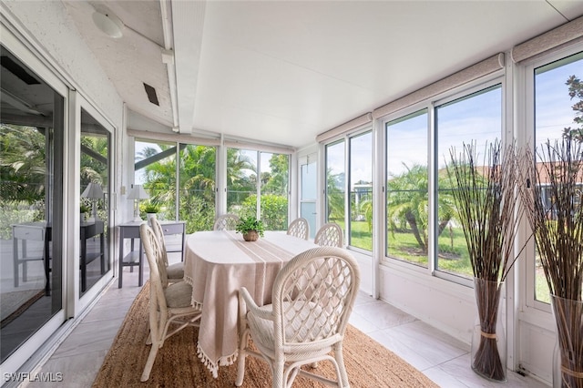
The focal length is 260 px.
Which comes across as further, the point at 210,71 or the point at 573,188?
the point at 210,71

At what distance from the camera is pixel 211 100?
339 cm

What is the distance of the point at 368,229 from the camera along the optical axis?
3.51m

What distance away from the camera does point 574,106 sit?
1.68 metres

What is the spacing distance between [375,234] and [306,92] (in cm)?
184

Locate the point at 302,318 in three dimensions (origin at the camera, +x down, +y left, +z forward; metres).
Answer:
(0.68, -0.06, 1.44)

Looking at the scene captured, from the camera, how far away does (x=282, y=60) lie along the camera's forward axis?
7.55 feet

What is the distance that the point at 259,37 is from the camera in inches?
79.4

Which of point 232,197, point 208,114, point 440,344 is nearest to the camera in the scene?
point 440,344

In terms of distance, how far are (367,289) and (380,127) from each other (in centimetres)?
202

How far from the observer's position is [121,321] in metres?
2.40

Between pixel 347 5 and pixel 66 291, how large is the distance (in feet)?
10.1

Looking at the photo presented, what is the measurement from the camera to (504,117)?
6.44 ft

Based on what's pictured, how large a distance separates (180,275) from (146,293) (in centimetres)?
116

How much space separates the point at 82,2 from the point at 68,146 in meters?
1.13

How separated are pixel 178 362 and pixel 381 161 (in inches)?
110

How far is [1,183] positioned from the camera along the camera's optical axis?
4.95 ft

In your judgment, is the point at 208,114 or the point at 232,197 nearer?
the point at 208,114

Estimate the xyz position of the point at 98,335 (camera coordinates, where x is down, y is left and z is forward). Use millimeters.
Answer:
(1159, 1576, 2156)

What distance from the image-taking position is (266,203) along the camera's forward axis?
17.5 ft

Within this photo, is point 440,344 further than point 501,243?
Yes

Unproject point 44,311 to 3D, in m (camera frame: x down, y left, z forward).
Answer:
(0.88, 1.84, 1.97)

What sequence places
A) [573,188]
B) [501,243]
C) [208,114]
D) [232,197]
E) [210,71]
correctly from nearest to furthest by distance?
[573,188]
[501,243]
[210,71]
[208,114]
[232,197]
